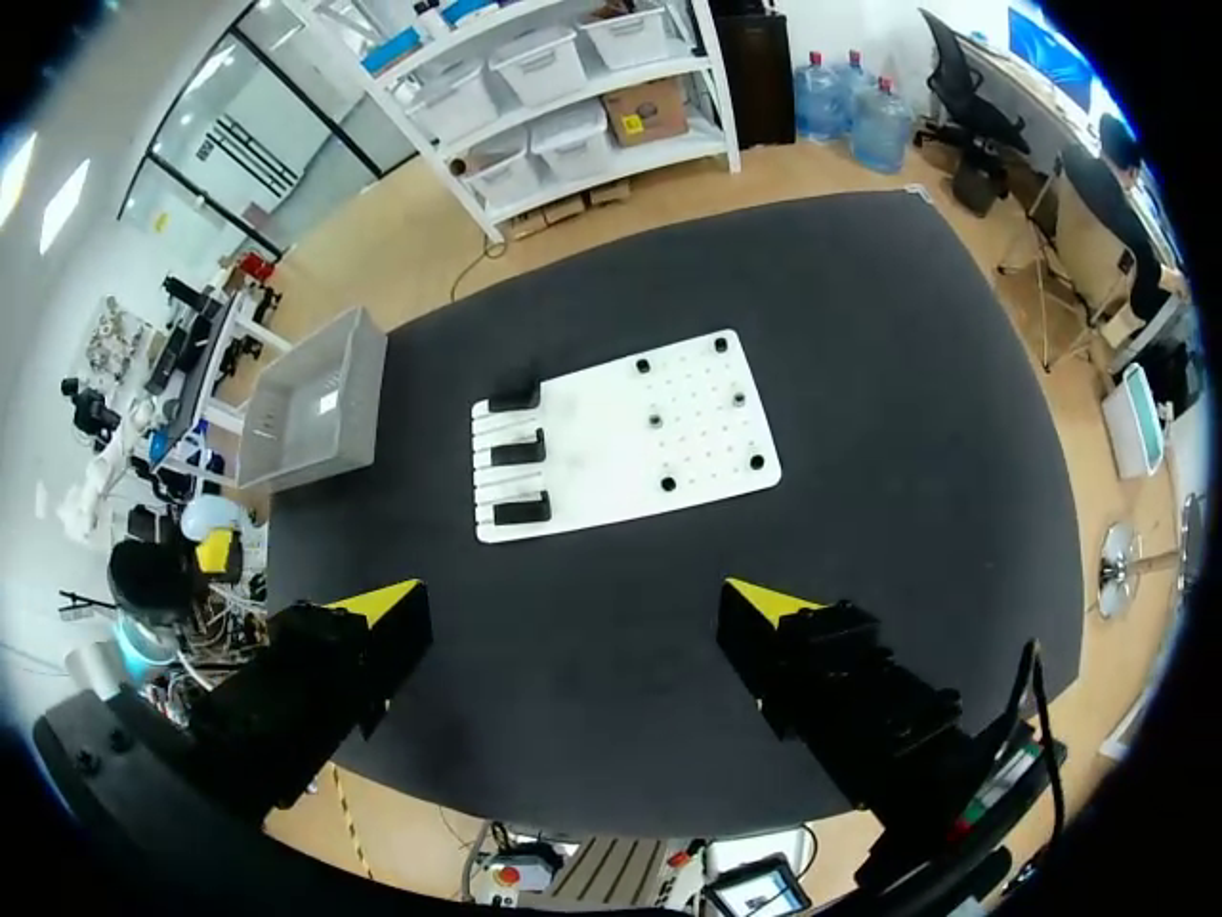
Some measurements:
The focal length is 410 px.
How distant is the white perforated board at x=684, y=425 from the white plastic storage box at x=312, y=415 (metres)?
0.623 meters
